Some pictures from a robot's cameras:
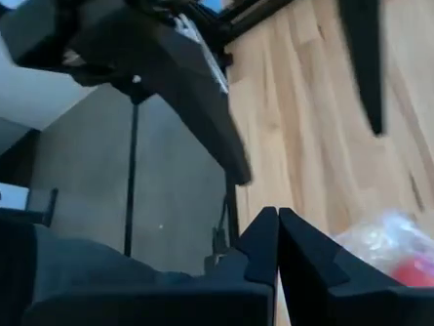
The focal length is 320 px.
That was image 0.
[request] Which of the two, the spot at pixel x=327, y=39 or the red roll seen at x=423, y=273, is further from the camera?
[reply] It's the spot at pixel x=327, y=39.
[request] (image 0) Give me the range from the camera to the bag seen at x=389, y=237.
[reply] Estimated at 32.4cm.
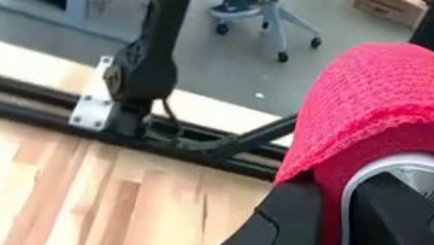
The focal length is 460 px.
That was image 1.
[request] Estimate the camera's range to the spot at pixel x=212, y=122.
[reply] 81.4cm or so.
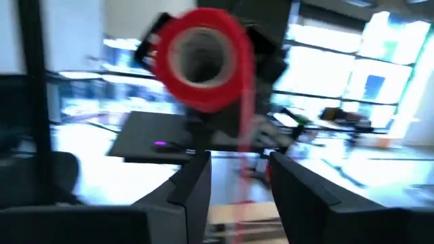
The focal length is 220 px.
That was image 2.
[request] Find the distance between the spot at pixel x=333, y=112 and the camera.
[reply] It's about 266.9cm away.
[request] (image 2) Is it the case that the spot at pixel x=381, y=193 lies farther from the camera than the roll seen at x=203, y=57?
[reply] Yes
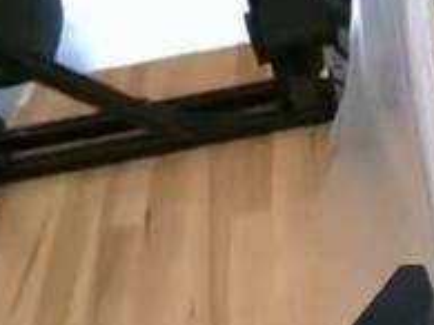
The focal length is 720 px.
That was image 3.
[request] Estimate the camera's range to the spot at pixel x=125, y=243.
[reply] Depth: 72.6cm.
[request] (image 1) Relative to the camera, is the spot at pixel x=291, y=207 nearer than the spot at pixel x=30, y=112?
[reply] Yes
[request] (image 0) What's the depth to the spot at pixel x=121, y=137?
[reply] Approximately 245.1cm.
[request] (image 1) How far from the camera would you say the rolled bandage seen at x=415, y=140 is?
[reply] About 8.2cm from the camera.
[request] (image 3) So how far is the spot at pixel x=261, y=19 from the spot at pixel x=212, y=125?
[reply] Roughly 14.9cm.
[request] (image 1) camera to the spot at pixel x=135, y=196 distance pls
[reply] That's 67.1cm.
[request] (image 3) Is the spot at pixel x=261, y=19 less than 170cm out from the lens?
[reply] Yes
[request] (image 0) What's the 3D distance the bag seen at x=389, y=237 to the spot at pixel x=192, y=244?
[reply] About 135.5cm, straight-line.
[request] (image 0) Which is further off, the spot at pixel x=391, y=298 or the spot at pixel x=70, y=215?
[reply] It's the spot at pixel x=70, y=215.
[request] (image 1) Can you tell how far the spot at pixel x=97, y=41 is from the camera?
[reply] The depth is 228.6cm.
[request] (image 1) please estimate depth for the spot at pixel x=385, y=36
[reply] 329.3cm, roughly.
